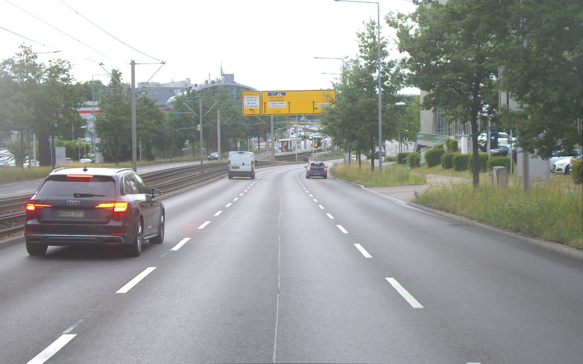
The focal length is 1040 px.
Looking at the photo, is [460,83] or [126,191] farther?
[460,83]

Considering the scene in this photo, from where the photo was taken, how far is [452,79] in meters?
31.6

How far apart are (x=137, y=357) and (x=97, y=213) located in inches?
282

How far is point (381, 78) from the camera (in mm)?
69357

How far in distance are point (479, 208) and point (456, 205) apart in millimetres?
3899

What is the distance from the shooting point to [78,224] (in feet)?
49.2

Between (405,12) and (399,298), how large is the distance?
22822 millimetres

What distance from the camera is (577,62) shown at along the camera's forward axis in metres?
21.9

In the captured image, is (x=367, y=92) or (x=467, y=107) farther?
(x=367, y=92)

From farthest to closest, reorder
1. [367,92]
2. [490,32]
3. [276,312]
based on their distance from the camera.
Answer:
[367,92]
[490,32]
[276,312]

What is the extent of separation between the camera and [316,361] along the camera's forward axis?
26.6 feet

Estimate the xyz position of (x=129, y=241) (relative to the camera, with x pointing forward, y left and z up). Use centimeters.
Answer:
(1525, 234, -92)

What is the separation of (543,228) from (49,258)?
378 inches

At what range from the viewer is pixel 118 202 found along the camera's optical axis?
15142 millimetres

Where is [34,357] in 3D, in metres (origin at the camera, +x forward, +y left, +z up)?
(8.20, 2.01, -1.40)

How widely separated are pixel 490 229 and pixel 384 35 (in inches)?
1881

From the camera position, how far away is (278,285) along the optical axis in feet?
42.9

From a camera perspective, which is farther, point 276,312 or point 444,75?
point 444,75

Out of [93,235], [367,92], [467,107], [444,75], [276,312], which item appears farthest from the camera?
[367,92]

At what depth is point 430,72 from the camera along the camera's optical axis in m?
32.1

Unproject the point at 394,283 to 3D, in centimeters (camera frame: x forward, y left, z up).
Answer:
(1334, -135, -134)

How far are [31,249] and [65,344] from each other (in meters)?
6.73

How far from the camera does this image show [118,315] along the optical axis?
1047 centimetres
